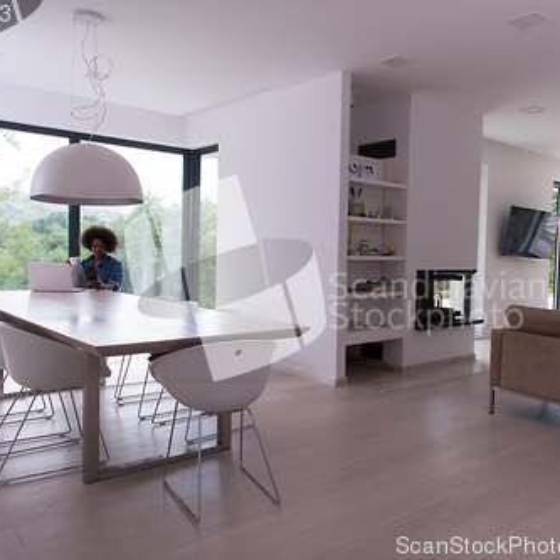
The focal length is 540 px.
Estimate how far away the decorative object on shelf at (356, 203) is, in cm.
507.8
